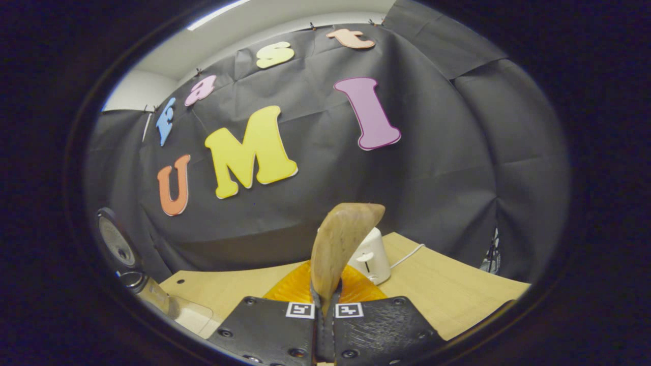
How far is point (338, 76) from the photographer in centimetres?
47.3

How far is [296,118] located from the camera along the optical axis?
50.5 centimetres

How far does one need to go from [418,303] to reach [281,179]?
0.55m

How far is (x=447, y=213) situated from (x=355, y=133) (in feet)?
1.54

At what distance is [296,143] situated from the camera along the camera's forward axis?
0.52 m

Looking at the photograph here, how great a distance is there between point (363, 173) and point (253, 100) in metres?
0.54

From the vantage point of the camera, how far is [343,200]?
53.4 cm

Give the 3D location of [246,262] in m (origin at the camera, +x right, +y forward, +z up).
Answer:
(-0.316, 0.592, -0.299)

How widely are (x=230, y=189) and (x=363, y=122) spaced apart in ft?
1.78

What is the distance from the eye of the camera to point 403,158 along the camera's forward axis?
0.50 meters

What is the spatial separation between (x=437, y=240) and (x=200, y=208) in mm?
976

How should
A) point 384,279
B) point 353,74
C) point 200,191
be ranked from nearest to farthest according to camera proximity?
1. point 384,279
2. point 353,74
3. point 200,191

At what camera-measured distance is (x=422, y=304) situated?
222mm

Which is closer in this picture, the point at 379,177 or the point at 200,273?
the point at 379,177

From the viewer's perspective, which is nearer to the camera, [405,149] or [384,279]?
[384,279]

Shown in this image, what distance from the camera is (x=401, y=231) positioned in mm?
574

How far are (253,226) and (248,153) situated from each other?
0.987 feet

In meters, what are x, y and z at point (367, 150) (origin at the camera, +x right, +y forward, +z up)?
(0.140, 0.493, 0.169)

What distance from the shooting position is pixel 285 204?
0.54m

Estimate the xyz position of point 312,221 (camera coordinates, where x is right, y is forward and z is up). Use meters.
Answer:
(-0.034, 0.551, -0.087)

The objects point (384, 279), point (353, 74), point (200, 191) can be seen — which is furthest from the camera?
point (200, 191)

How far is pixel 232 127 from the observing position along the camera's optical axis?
1.754ft

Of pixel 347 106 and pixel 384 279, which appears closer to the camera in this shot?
pixel 384 279
